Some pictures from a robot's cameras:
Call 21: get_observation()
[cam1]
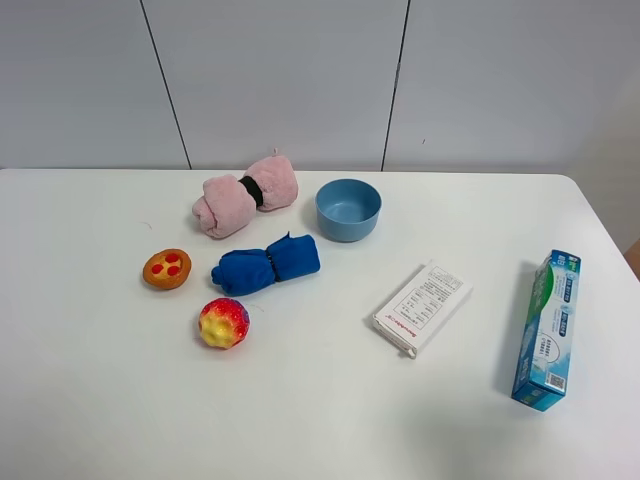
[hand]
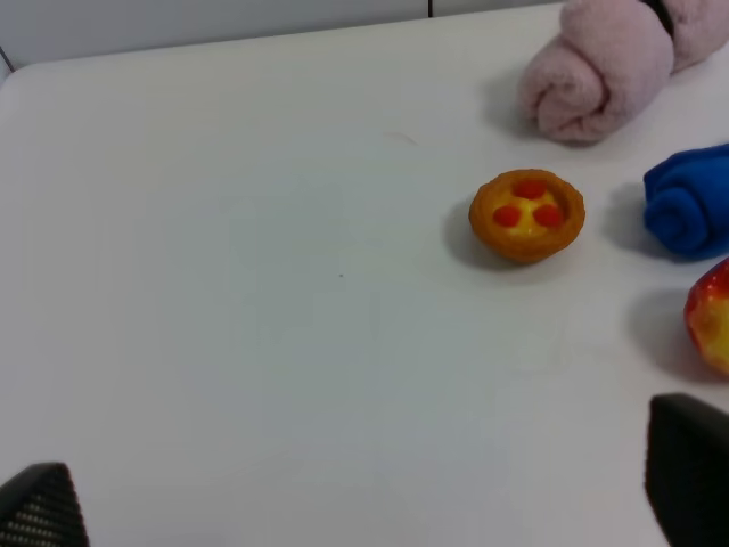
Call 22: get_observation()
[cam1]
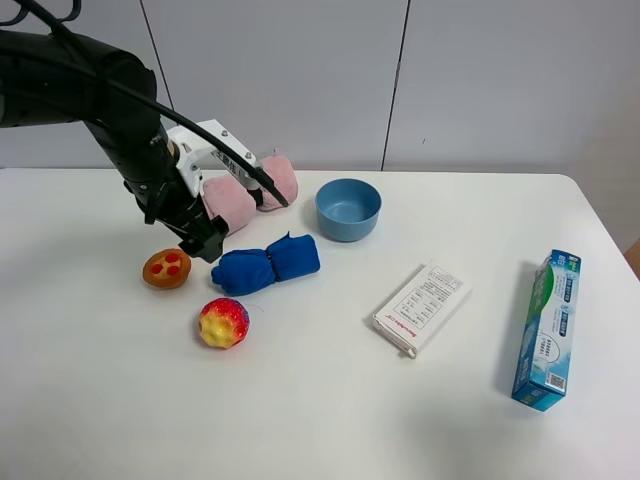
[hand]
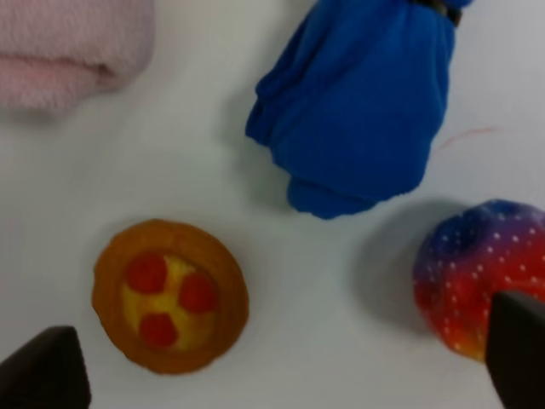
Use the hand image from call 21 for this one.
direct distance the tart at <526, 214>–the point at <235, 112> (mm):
283
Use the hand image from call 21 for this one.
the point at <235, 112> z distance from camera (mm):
604
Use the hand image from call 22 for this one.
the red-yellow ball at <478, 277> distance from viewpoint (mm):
190
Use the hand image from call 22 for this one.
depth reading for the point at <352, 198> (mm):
199
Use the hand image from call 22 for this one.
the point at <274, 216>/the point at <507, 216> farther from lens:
point at <274, 216>
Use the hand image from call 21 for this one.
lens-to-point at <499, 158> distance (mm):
537
